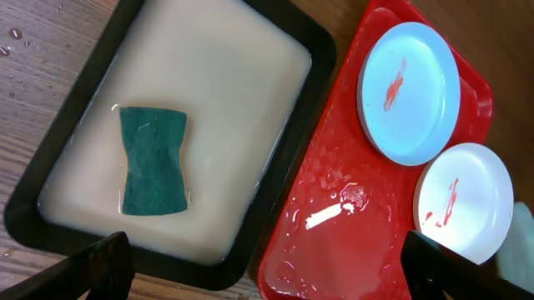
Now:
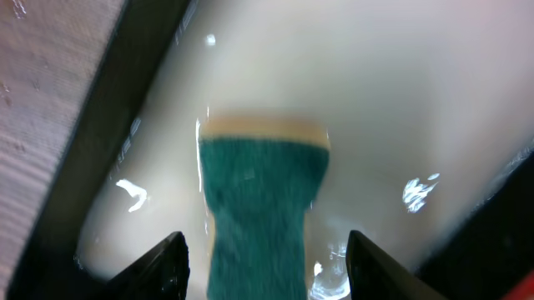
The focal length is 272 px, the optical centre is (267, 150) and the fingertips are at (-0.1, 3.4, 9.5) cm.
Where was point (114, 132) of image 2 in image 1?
[68, 124]
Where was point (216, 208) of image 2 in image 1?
[129, 149]
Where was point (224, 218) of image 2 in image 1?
[133, 155]
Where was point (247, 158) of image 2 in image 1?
[145, 115]
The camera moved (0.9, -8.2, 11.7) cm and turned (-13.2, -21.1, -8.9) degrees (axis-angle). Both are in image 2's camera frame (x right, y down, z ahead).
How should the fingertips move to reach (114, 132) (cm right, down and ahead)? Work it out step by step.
Match in image 1: (68, 124)
Lens distortion: small
Corrected for the turn = (68, 124) rotated by (13.2, 21.1, 8.9) degrees = (197, 47)
Disparity in y = 47 - 132 = -85 px
Pixels from centre = 47 - 150 = -103 px
Depth = (focal length * move down - pixels from centre * move ahead) / disparity = (272 * (-8.2) - (-103) * 11.7) / (-85) = (-2230.4 - (-1205.1)) / (-85) = -1025.3 / (-85) = 12.1 cm
Right of the camera = (x - centre x) * depth / focal length = (114 - 267) * 12.1 / 272 = -6.8 cm
Down from the camera = (y - centre y) * depth / focal length = (132 - 150) * 12.1 / 272 = -0.8 cm
Offset = (right, down, depth) - fingertips = (-6.8, -0.8, 12.1) - (-0.1, 3.4, 9.5) = (-6.7, -4.2, 2.6) cm
Would the fingertips close on that exact spot? no
